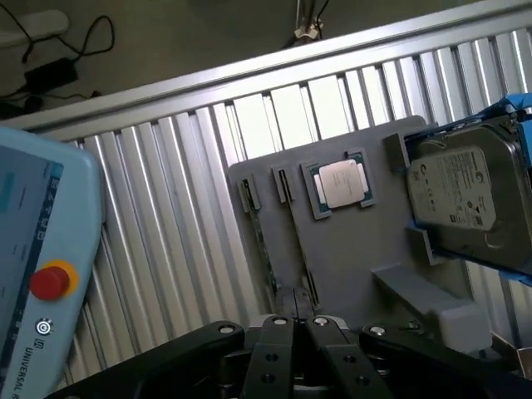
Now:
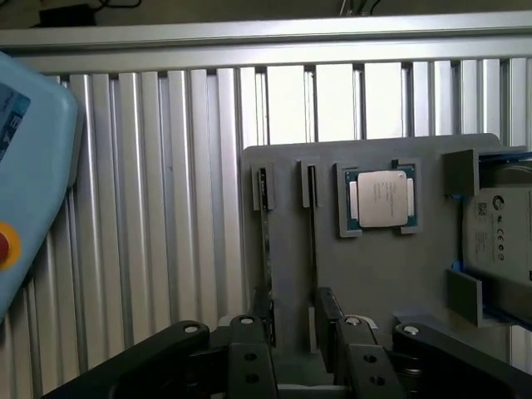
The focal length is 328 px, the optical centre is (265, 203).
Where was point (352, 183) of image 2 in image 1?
[316, 176]
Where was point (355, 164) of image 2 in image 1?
[315, 161]
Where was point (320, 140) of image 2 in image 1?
[286, 147]
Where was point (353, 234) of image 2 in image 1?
[325, 215]
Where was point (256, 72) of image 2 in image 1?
[226, 106]
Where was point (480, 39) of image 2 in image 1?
[394, 43]
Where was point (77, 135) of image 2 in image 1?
[101, 183]
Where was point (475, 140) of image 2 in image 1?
[404, 123]
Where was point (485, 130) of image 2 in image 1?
[413, 113]
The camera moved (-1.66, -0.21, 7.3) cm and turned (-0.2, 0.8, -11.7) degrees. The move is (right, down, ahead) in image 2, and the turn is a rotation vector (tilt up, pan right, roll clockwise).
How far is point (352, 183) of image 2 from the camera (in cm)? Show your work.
Same point in image 1: (316, 176)
Lens distortion: small
With the camera's turn undone = (316, 176) rotated by (0.2, -0.8, 11.7) degrees = (316, 185)
Disparity in x = 316 - 352 = -36 px
Pixels from centre = 316 - 265 = 51 px
Depth = (focal length · move right - pixels from centre · move ahead) / disparity = (328 · (-1.66) - 51 · 7.3) / (-36) = (-544.48 - 372.3) / (-36) = -916.78 / (-36) = 25.5 cm
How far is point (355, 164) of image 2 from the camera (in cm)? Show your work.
Same point in image 1: (315, 161)
Lens distortion: small
With the camera's turn undone = (315, 161) rotated by (0.2, -0.8, 11.7) degrees = (318, 170)
Disparity in x = 318 - 355 = -37 px
Pixels from centre = 318 - 265 = 53 px
Depth = (focal length · move right - pixels from centre · move ahead) / disparity = (328 · (-1.66) - 53 · 7.3) / (-37) = (-544.48 - 386.9) / (-37) = -931.38 / (-37) = 25.2 cm
